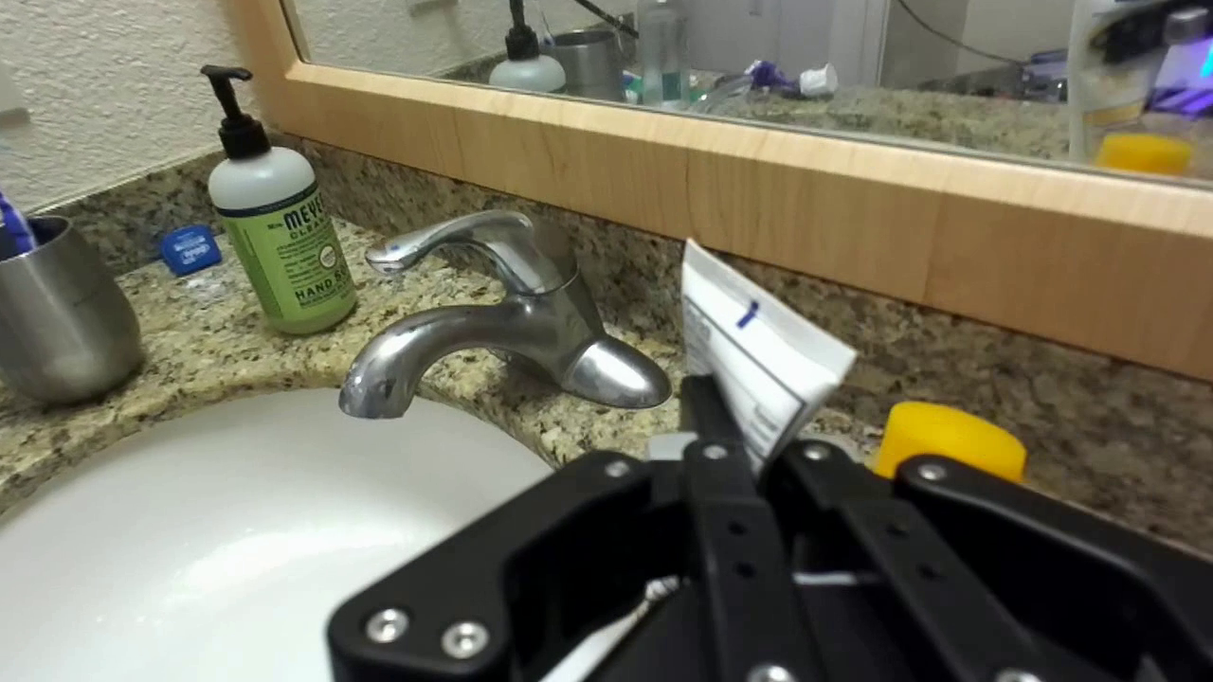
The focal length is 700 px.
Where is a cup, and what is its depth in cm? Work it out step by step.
Pixel: (61, 313)
Edges: (72, 224), (72, 404)
Size in pixels = 404 - 224 = 180 px
Actual size ≈ 11.9 cm
Depth = focal length * actual size / size in pixels = 700 * 11.9 / 180 = 46.3 cm
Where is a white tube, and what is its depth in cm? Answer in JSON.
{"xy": [765, 347], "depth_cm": 14.3}
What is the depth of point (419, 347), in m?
0.34
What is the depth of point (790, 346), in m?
0.14
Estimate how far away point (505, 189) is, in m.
0.49
